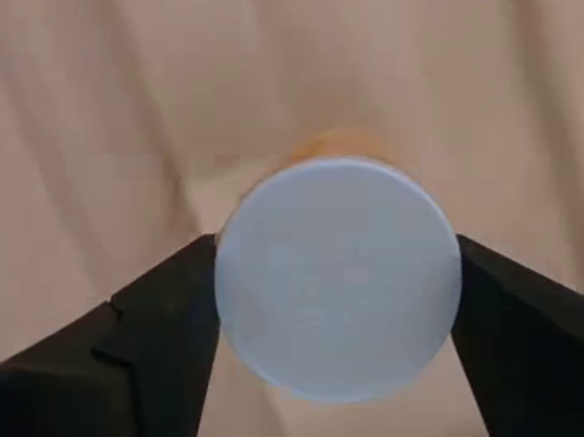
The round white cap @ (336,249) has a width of 1.6 inches.
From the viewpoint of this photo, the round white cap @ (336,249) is 3.4 inches away.
